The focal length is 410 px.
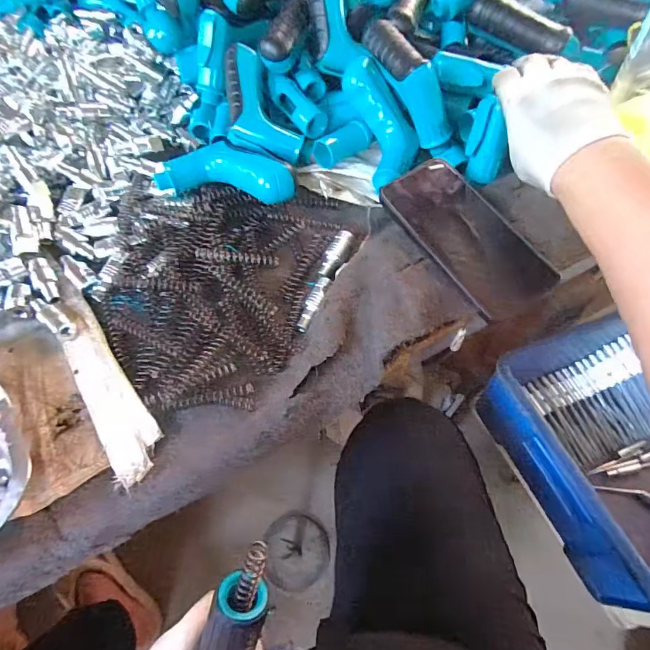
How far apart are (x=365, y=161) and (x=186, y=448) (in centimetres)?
34.8

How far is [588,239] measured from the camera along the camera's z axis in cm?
29.1

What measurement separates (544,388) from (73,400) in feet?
2.031

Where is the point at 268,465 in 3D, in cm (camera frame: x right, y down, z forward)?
(-11.8, 29.2, 86.0)

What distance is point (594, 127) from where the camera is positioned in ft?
0.954

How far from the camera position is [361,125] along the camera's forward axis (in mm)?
449

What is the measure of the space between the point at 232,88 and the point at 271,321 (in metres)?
0.262

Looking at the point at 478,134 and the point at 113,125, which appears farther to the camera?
the point at 113,125

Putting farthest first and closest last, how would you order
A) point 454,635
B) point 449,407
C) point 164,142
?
point 449,407 > point 164,142 > point 454,635

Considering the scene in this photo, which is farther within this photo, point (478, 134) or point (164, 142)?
point (164, 142)

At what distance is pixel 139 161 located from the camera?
45.5cm

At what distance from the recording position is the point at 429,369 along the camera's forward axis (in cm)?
85.5

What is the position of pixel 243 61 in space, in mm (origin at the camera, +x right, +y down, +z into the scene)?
(-86, -277, 434)

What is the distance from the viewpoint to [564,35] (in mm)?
402

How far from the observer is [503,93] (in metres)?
0.347

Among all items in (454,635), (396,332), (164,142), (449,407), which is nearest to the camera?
(396,332)

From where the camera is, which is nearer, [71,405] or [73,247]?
[71,405]

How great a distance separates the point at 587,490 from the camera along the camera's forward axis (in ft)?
1.478

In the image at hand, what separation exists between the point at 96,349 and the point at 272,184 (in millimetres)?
220

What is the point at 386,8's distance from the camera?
0.459 metres

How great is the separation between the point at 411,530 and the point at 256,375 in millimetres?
257

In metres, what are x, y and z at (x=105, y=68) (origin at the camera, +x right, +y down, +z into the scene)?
(-0.272, -0.316, 0.510)

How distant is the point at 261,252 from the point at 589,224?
10.51 inches
